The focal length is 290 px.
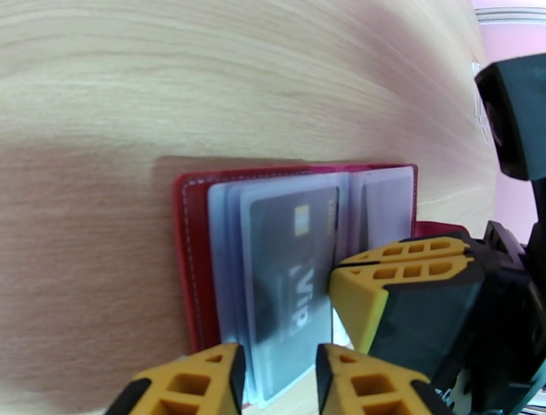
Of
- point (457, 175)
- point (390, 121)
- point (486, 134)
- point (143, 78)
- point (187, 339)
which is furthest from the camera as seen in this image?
point (486, 134)

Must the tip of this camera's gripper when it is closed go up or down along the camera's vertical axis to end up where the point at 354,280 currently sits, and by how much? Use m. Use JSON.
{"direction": "up", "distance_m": 0.022}

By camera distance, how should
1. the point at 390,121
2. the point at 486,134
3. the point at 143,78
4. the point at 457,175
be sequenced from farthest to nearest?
the point at 486,134
the point at 457,175
the point at 390,121
the point at 143,78

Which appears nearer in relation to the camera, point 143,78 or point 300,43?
point 143,78

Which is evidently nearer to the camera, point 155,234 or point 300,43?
point 155,234

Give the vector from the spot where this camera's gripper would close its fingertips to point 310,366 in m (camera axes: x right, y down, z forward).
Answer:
(0.015, 0.027, 0.037)

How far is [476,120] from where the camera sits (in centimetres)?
31.8

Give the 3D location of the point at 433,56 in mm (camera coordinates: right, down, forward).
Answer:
(145, -146, 203)

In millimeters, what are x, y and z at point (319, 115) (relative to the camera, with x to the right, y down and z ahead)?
(19, -43, 120)

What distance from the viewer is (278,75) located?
105mm

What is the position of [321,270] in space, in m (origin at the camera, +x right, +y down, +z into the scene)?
(0.020, 0.025, 0.123)

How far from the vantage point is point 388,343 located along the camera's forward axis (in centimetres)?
9.8

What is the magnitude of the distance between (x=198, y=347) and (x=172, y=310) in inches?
0.67

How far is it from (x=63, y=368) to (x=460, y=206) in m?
0.357

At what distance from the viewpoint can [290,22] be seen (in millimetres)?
104

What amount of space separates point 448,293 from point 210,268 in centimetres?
8.1

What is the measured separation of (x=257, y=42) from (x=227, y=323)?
10.5cm

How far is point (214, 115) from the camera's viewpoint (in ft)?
0.299

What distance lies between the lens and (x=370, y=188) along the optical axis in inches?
5.33

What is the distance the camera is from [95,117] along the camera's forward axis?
67 millimetres

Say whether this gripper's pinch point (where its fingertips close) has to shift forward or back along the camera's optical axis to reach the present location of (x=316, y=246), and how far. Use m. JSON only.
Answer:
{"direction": "forward", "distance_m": 0.027}

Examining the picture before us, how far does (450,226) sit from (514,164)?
0.109 meters

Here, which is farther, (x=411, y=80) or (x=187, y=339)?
(x=411, y=80)

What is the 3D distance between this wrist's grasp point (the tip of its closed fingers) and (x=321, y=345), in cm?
1.4

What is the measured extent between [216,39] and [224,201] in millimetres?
58

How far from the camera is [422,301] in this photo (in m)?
0.087

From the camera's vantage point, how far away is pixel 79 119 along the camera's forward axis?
64 mm
